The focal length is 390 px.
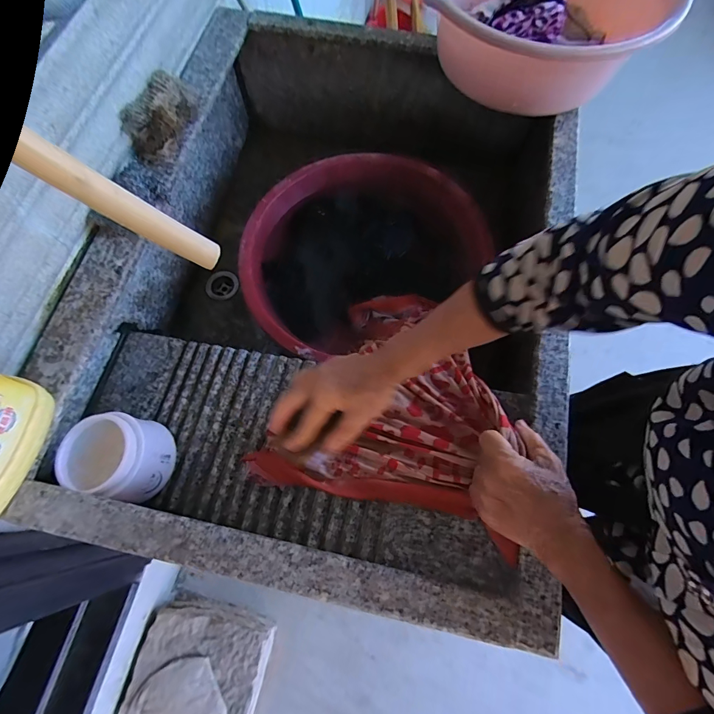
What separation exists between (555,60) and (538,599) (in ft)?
1.84

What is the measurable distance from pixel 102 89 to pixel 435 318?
0.47 meters

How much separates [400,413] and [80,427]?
1.164 ft

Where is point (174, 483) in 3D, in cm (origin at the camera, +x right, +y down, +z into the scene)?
(-22.0, 15.3, 46.9)

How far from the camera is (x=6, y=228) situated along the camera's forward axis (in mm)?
389

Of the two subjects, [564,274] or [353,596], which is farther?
[353,596]

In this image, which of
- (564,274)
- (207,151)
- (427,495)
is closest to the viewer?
(564,274)

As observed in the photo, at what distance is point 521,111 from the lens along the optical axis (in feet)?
1.75

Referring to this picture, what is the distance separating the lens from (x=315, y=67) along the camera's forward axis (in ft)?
2.20

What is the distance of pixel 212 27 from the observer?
0.62 metres

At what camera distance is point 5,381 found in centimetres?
34.1

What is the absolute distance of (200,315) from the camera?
684mm

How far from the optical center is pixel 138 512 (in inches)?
14.94

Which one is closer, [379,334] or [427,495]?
[427,495]

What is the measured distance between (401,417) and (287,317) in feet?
1.02

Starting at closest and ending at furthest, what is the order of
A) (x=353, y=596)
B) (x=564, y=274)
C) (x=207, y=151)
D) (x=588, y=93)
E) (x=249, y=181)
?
(x=564, y=274) → (x=353, y=596) → (x=588, y=93) → (x=207, y=151) → (x=249, y=181)

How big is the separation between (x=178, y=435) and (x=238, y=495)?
116 millimetres

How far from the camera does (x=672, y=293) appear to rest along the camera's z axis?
0.22 metres

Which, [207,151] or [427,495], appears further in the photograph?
[207,151]

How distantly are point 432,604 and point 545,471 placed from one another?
0.16 m

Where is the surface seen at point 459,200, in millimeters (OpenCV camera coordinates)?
(162, -247, 611)

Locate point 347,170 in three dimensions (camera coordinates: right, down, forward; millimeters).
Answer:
(-15, -297, 618)

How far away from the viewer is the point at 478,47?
0.45m
